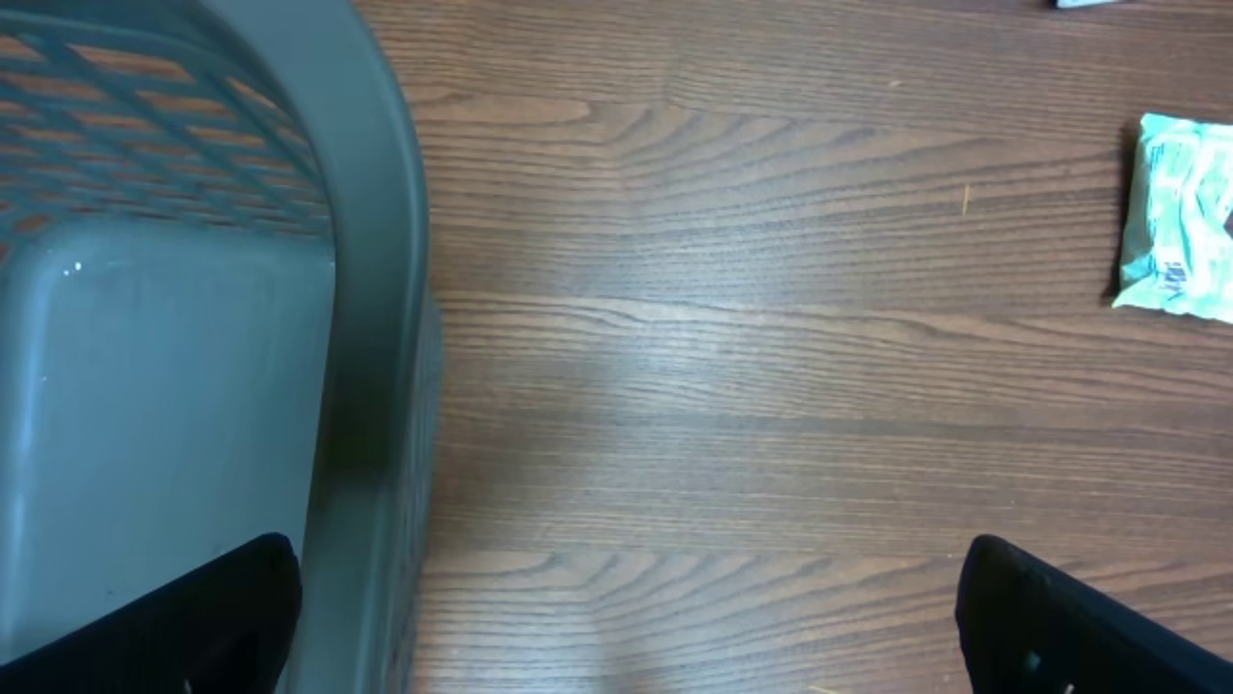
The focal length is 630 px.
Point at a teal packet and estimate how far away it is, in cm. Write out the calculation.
Location: (1176, 238)
Edge pixels: (1172, 314), (1198, 124)
Apparent size = √((1198 - 1172)² + (314 - 124)²) = 192 px
Physical size ≈ 12.2 cm
Distance = focal length · physical size / apparent size = 630 · 12.2 / 192 = 40.0 cm
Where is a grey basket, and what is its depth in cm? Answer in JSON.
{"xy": [220, 319], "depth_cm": 36.0}
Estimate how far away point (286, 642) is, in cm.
9.3
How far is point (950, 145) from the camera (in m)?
0.413
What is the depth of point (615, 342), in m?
0.397
